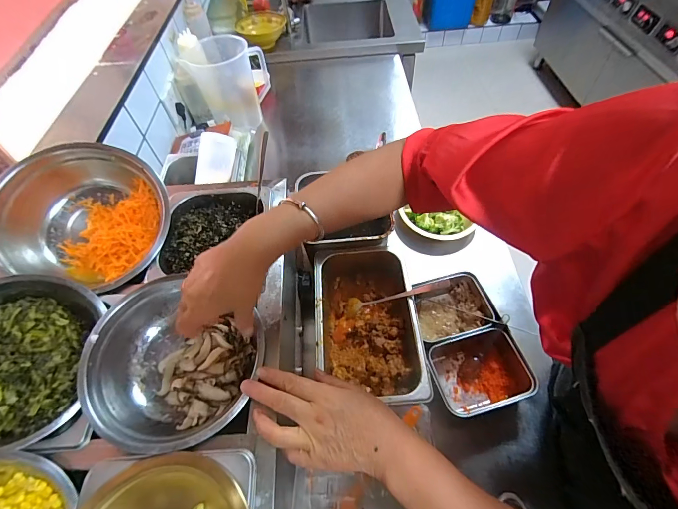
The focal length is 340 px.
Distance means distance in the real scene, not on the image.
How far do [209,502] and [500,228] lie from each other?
378 millimetres

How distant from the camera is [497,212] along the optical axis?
0.305 meters

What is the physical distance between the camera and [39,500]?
341 millimetres

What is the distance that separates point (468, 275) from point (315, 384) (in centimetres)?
37.8

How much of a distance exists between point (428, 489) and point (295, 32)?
1454 millimetres

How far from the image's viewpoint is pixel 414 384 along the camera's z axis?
52.1 centimetres

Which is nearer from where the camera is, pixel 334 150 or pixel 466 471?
pixel 466 471

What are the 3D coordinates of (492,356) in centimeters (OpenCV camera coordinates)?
(25.4, 16.8, 57.4)

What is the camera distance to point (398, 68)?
1180mm

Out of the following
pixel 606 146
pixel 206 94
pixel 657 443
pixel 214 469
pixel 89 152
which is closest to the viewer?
pixel 606 146

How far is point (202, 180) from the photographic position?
0.705m

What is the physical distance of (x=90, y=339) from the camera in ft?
1.250

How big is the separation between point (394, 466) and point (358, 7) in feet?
5.630

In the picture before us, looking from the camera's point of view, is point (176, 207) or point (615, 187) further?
point (176, 207)

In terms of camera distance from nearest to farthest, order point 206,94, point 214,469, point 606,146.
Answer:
point 606,146, point 214,469, point 206,94

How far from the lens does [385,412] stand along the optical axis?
348 mm

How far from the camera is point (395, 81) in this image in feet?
3.699

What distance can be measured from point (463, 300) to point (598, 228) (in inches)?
15.91

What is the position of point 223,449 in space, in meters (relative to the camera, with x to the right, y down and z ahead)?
(-0.115, 0.193, 0.350)

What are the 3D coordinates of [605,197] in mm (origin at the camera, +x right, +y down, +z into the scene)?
(184, -40, 235)

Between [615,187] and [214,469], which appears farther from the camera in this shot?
[214,469]

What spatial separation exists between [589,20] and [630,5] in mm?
237

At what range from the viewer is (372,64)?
120.7cm
